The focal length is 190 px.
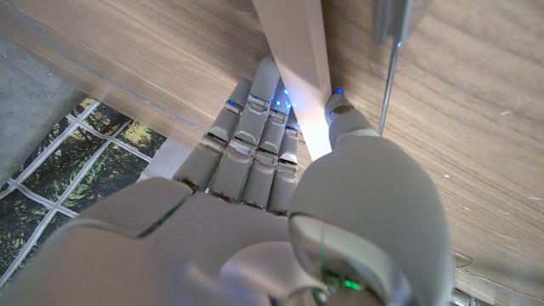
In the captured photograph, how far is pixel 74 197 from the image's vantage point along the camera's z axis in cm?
50.7

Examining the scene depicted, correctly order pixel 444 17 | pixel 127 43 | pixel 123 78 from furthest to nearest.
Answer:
pixel 123 78, pixel 127 43, pixel 444 17

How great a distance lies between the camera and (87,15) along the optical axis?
0.142 m

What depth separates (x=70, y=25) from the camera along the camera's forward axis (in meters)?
0.165

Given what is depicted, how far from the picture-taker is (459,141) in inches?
3.59

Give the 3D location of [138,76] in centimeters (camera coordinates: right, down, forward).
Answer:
(-13.3, -7.4, 18.4)

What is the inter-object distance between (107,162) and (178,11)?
2.071ft

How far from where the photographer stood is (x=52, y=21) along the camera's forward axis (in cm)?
17.4

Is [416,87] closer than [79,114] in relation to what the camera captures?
Yes

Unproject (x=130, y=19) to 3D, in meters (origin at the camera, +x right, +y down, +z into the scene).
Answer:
(-0.096, -0.085, 0.125)

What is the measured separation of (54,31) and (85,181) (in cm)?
48.6

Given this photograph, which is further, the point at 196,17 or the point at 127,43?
the point at 127,43

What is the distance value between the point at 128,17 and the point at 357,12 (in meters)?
0.142

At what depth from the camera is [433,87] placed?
75 mm

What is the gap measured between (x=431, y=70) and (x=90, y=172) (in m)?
0.742

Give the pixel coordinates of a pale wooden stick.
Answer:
(292,51)

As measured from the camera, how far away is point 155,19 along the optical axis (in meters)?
0.114

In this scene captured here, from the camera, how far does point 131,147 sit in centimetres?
57.4
